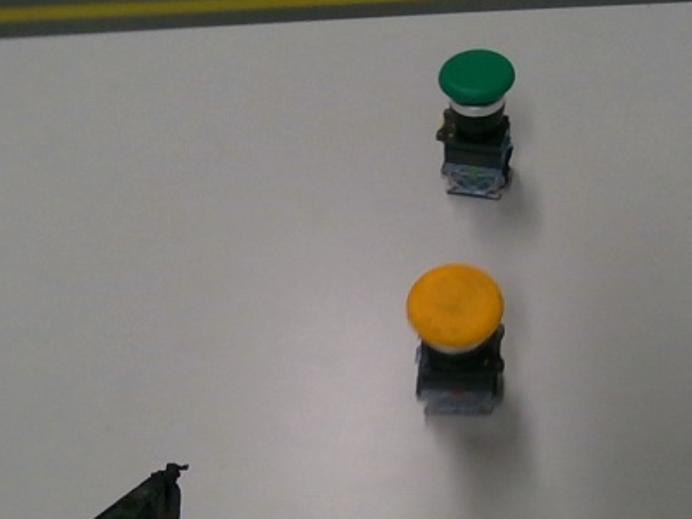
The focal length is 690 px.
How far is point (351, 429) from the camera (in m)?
0.33
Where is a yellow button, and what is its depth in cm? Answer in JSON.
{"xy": [456, 304], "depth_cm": 26.6}
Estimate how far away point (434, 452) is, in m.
0.32
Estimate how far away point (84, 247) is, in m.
0.40
